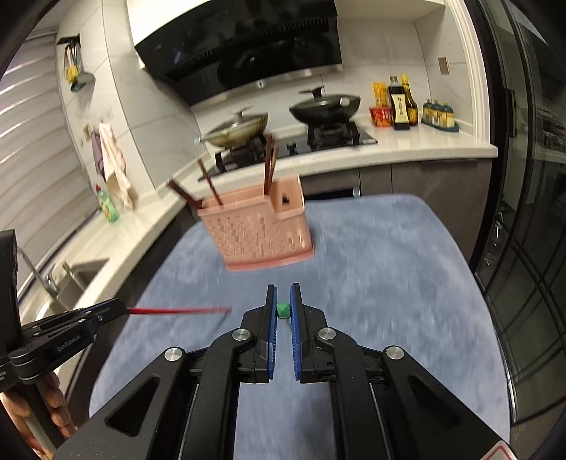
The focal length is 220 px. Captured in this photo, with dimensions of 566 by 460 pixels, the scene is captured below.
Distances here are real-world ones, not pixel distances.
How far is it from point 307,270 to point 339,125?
0.75 m

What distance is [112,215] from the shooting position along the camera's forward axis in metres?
0.87

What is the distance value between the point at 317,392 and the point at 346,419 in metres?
0.23

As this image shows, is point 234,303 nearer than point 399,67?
Yes

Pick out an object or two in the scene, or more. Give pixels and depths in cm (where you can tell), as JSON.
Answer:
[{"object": "dark glass door", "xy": [524, 212]}, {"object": "black wok", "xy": [324, 106], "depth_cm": 71.6}, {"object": "pink slotted utensil holder", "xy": [260, 234], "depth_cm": 38.7}, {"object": "green chopstick", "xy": [282, 310]}]

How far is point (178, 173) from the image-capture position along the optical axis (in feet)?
3.19

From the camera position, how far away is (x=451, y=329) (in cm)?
22.0

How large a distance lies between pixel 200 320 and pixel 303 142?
2.812 feet

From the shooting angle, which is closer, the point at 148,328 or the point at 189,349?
the point at 189,349

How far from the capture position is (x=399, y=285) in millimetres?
312

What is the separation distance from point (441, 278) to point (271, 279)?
0.994 feet

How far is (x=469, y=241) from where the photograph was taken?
800 millimetres

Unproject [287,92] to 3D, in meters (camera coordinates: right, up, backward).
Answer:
(0.015, 0.808, -1.032)

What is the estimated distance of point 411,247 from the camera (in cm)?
36.6

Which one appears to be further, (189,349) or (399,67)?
(399,67)

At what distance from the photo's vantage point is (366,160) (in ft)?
2.17

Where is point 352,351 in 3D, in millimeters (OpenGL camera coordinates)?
(22, -37, -62)

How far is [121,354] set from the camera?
30.6 cm
